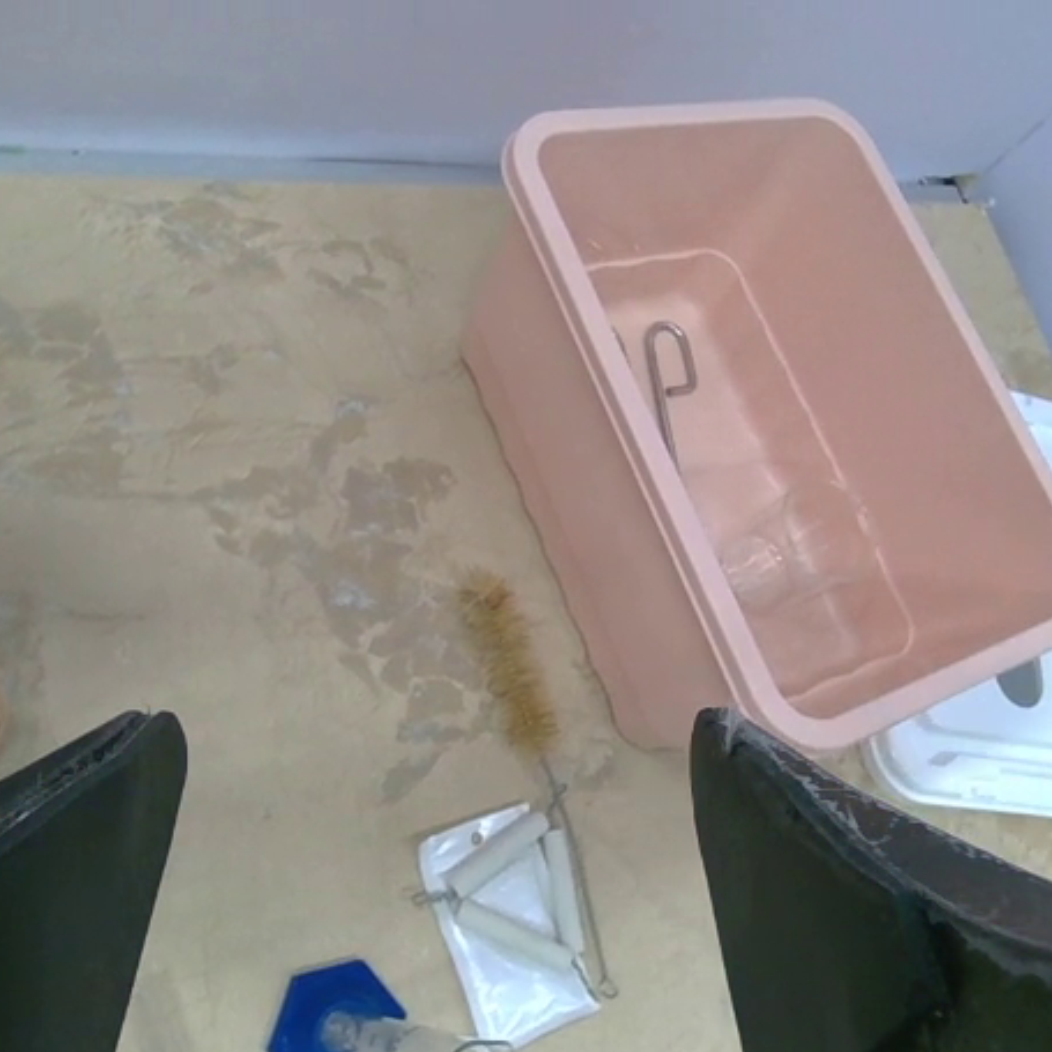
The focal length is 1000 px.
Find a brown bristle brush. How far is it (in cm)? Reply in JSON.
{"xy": [493, 618], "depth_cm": 49.7}
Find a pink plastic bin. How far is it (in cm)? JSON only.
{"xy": [812, 576], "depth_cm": 57.1}
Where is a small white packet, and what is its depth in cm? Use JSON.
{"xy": [528, 999], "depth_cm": 43.6}
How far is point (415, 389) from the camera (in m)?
0.53
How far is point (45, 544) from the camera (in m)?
0.43
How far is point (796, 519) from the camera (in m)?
0.58
